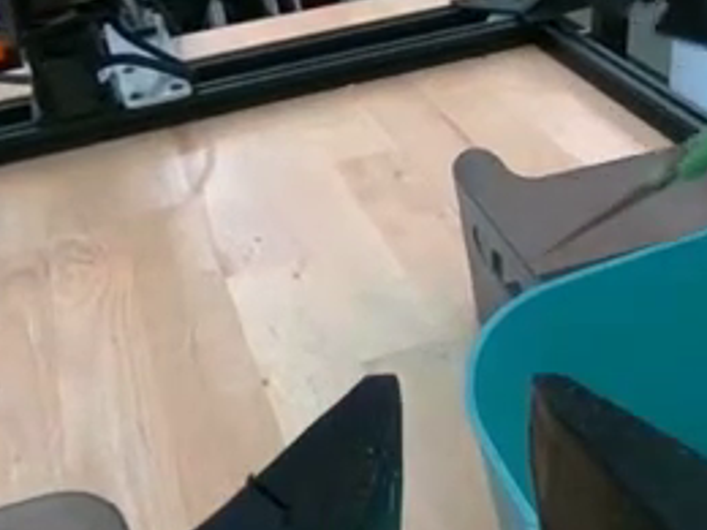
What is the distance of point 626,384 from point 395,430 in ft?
0.701

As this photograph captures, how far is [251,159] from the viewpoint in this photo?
597mm

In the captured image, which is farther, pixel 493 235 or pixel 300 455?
pixel 493 235

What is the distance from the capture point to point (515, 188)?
1.398 ft

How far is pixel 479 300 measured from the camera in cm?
41.7

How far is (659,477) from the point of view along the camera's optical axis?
7.4cm

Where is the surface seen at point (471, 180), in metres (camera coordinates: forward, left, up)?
(0.410, -0.056, 0.040)

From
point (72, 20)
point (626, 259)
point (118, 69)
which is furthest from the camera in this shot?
point (118, 69)

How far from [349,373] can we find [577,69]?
359 millimetres

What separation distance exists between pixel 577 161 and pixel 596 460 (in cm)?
49.7

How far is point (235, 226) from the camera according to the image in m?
0.532

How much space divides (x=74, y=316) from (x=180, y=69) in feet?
0.844

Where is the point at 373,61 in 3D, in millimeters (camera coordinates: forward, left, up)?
(681, -16, 159)

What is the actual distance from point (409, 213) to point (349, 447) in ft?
1.463

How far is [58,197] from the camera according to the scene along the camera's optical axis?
58.2cm

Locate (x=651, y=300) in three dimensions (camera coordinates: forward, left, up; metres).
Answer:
(0.274, -0.094, -0.011)

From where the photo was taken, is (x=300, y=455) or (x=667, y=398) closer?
(x=300, y=455)

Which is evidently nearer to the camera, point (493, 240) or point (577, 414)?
point (577, 414)

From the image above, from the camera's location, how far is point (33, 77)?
0.621 m

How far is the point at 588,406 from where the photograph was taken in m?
0.093

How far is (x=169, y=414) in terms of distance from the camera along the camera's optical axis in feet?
1.331

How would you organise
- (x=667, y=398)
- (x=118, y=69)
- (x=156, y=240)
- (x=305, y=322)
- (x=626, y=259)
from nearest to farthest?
(x=626, y=259), (x=667, y=398), (x=305, y=322), (x=156, y=240), (x=118, y=69)

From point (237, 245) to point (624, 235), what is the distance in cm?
21.8
